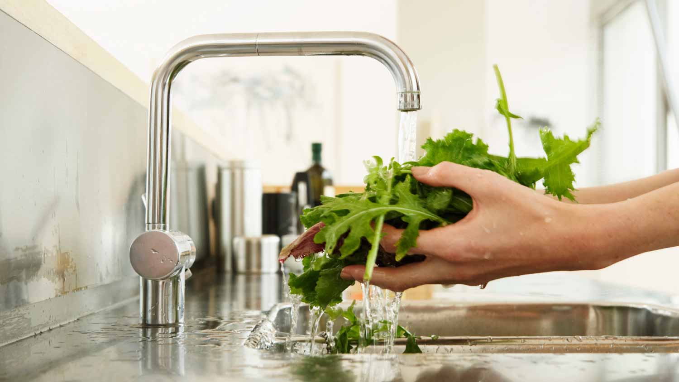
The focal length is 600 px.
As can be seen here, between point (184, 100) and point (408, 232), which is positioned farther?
point (184, 100)

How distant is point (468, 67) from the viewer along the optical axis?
413 cm

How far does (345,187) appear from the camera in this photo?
12.1 ft

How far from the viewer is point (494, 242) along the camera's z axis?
455 mm

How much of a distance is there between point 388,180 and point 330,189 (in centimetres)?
182

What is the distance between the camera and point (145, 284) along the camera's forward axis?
66 cm

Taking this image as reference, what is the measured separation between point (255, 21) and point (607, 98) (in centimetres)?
256

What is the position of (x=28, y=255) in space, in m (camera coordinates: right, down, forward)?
(-0.32, 0.07, 0.61)

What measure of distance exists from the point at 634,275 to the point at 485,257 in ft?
8.78

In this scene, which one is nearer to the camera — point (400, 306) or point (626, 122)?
point (400, 306)

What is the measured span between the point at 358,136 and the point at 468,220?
159 inches

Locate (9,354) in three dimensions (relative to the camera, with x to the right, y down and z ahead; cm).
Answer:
(-29, 14, 52)

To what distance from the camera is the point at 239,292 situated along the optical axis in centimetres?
115

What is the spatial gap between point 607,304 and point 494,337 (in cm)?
33

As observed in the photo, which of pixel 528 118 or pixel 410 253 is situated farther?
pixel 528 118

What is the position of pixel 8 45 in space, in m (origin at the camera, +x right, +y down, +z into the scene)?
(-0.32, -0.14, 0.58)

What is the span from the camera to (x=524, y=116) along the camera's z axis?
4.14 m

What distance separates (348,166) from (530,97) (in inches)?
53.9

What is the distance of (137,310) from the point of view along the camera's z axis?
842 mm

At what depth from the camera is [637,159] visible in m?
3.94

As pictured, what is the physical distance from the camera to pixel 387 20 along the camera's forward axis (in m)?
4.39

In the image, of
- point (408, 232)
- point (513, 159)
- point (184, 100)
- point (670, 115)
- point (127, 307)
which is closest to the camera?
point (408, 232)

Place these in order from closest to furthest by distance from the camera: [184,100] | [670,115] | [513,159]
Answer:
[513,159]
[670,115]
[184,100]
